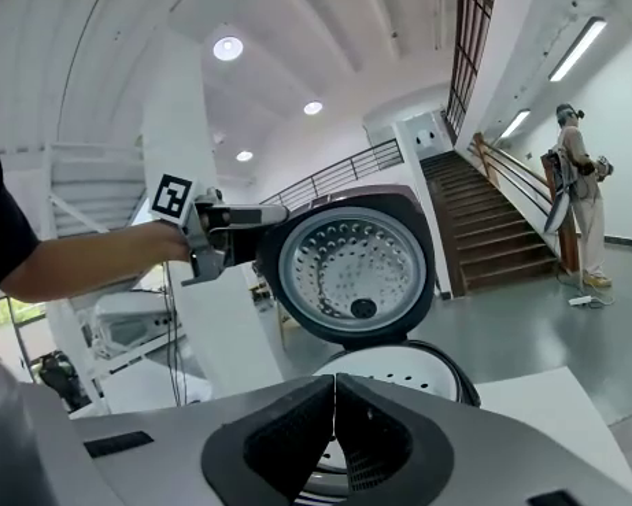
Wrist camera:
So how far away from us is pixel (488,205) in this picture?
2.69 metres

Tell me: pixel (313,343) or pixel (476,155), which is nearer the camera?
Pixel (313,343)

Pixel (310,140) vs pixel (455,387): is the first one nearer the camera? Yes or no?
No

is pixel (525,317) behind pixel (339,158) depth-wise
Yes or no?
No

